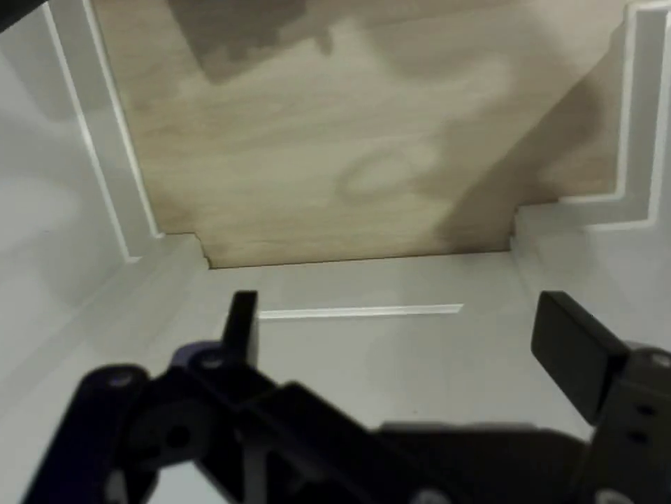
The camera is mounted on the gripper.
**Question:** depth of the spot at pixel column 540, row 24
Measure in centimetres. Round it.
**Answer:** 105 centimetres

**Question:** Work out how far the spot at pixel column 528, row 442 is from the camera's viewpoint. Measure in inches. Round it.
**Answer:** 4 inches

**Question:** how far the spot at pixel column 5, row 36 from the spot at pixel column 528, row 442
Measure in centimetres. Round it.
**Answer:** 118 centimetres

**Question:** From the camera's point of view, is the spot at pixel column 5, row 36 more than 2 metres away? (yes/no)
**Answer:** no

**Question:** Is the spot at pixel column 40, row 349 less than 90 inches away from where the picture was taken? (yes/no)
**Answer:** yes

